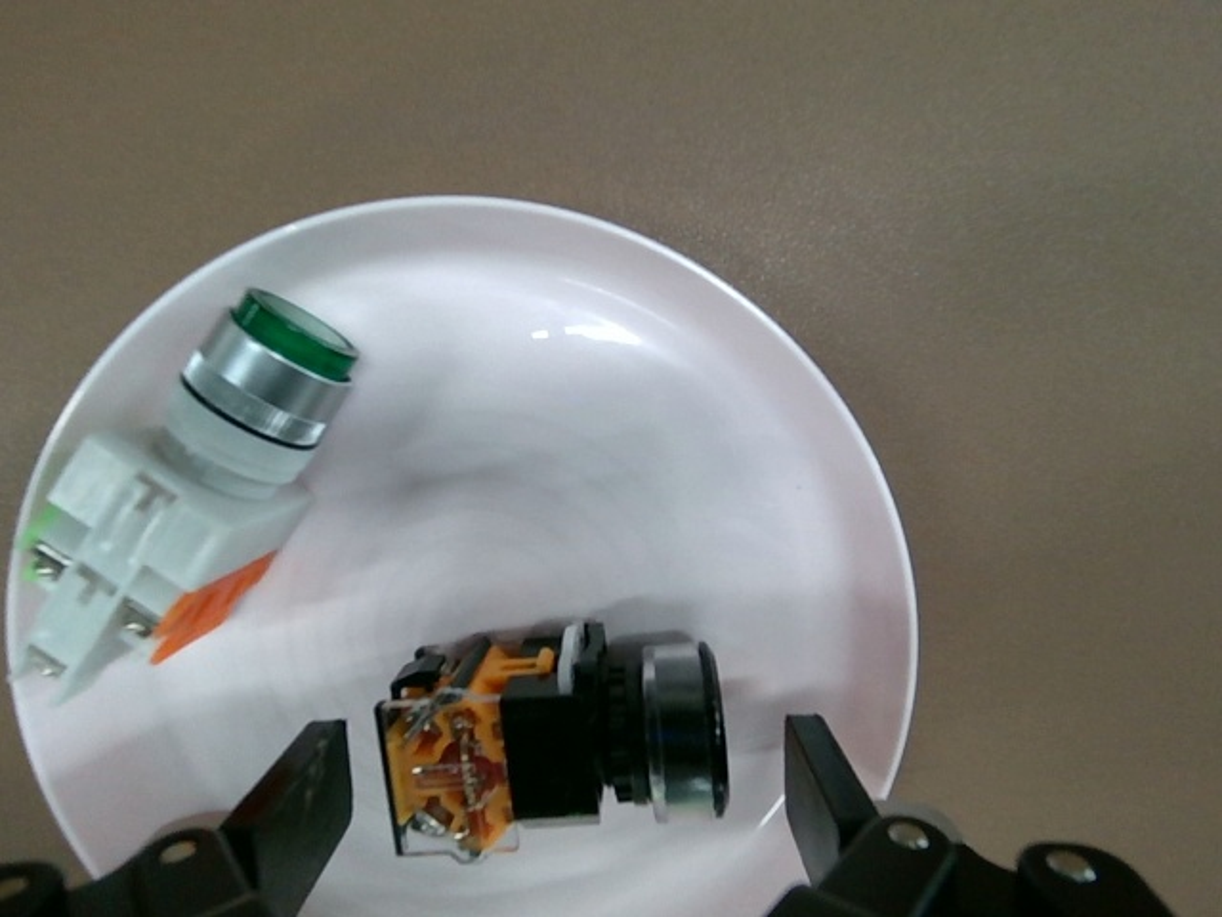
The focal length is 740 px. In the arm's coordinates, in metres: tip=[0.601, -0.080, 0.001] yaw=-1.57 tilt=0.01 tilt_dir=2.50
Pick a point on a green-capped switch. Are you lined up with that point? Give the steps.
Green-capped switch: pixel (189, 495)
Going straight down, the gripper lands at: (566, 730)
Gap right in the picture ≈ -0.063 m
Gap up in the picture ≈ 0.058 m
Picture right, in the arm's axes = (cos(yaw), sin(yaw)) = (cos(-1.57), sin(-1.57)) = (0.001, -1.000)
Picture up, in the arm's axes = (-sin(yaw), cos(yaw)) = (1.000, 0.001)
Move = gap right · picture right + gap up · picture up = -0.063 · (0.001, -1.000) + 0.058 · (1.000, 0.001) = (0.058, 0.063) m
Goal = tip + move = (0.601, -0.080) + (0.058, 0.063) = (0.659, -0.017) m
Length of the move = √(0.058² + 0.063²) = 0.086 m
Lined up (within 0.02 m)? 0.086 ≥ 0.02, so no
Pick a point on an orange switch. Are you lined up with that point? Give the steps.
Orange switch: pixel (554, 746)
Going straight down, the gripper lands at: (566, 730)
Gap right in the picture ≈ 0.000 m
Gap up in the picture ≈ 0.008 m (measured in the arm's xy plane; from this camera angle, the point appears below the landing spot)
Picture right, in the arm's axes = (cos(yaw), sin(yaw)) = (cos(-1.57), sin(-1.57)) = (0.001, -1.000)
Picture up, in the arm's axes = (-sin(yaw), cos(yaw)) = (1.000, 0.001)
Move = gap right · picture right + gap up · picture up = 0.000 · (0.001, -1.000) + 0.008 · (1.000, 0.001) = (0.008, 0.000) m
Goal = tip + move = (0.601, -0.080) + (0.008, 0.000) = (0.609, -0.080) m
Length of the move = √(0.008² + 0.000²) = 0.008 m
Lined up (within 0.02 m)? 0.008 < 0.02, so yes
